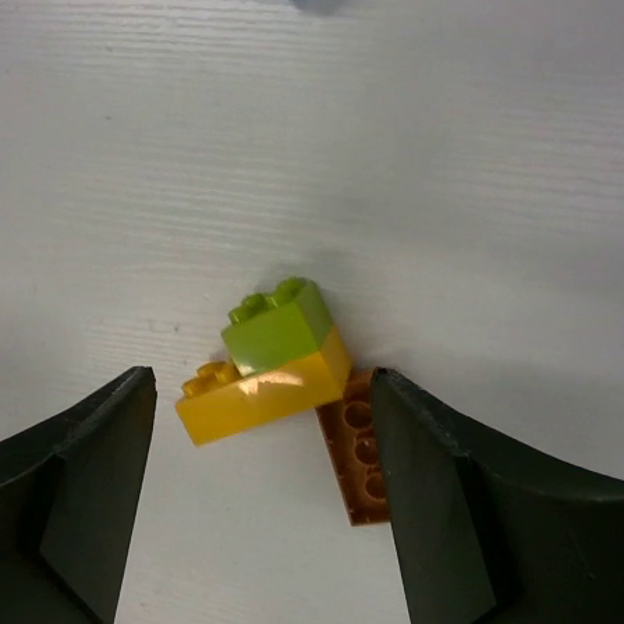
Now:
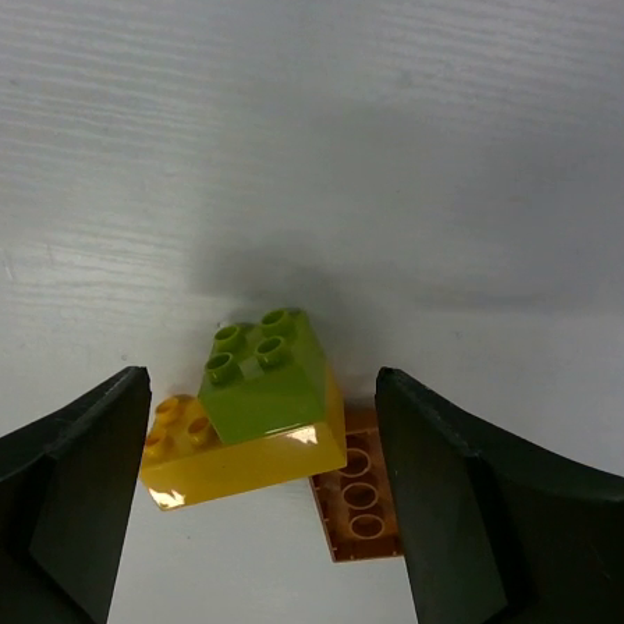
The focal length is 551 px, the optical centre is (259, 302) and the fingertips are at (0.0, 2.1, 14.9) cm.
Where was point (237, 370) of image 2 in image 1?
[252, 313]
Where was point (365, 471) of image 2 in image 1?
[369, 428]
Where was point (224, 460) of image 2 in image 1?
[242, 392]
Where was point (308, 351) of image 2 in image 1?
[312, 304]
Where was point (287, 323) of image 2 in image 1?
[296, 286]
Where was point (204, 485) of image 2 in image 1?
[227, 418]
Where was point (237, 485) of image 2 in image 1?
[254, 418]
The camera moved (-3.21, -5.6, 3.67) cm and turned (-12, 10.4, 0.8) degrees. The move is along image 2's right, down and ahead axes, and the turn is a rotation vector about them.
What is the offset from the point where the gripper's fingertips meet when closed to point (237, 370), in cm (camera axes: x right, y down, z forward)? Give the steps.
Same point in image 1: (252, 313)
Lens distortion: small
Without the rotation = (252, 313) rotated by (12, -10.4, -0.8) degrees = (149, 196)
Shift in y = 196 − 370 = -174 px
Pixels from centre = 196 − 302 = -106 px
Depth = (focal length × move down − pixels from centre × move ahead) / shift = (551 × (-5.6) − (-106) × 3.67) / (-174) = (-3085.6 − (-389.02)) / (-174) = -2696.58 / (-174) = 15.5 cm
Right of the camera = (x − centre x) × depth / focal length = (237 − 259) × 15.5 / 551 = -0.6 cm
Down from the camera = (y − centre y) × depth / focal length = (370 − 302) × 15.5 / 551 = 1.9 cm
From the fingertips = (right, down, depth) − fingertips = (-0.6, 1.9, 15.5) − (0.0, 2.1, 14.9) = (-0.6, -0.2, 0.6) cm
Would closing now pinch that exact spot? maybe
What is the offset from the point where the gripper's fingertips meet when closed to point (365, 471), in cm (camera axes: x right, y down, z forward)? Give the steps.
Same point in image 1: (369, 428)
Lens distortion: small
Without the rotation = (369, 428) rotated by (12, -10.4, -0.8) degrees = (267, 308)
Shift in y = 308 − 471 = -163 px
Pixels from centre = 308 − 302 = 6 px
Depth = (focal length × move down − pixels from centre × move ahead) / shift = (551 × (-5.6) − 6 × 3.67) / (-163) = (-3085.6 − 22.02) / (-163) = -3107.62 / (-163) = 19.1 cm
Right of the camera = (x − centre x) × depth / focal length = (365 − 259) × 19.1 / 551 = 3.7 cm
Down from the camera = (y − centre y) × depth / focal length = (471 − 302) × 19.1 / 551 = 5.9 cm
From the fingertips = (right, down, depth) − fingertips = (3.7, 5.9, 19.1) − (0.0, 2.1, 14.9) = (3.7, 3.8, 4.2) cm
Would closing now pinch that exact spot? no
